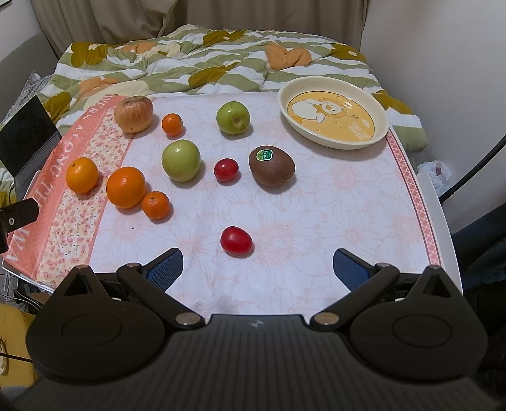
A sideways reach starts at the green apple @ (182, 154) and ends at the kiwi. Which image direction is that, right or left?
right
If the kiwi shifted slightly left in the frame, would the horizontal distance between the kiwi and the green apple shrink?
yes
Would a gripper entering from the left border of the photo reach the bowl @ (331, 112) sooner than one entering from the right border?
no
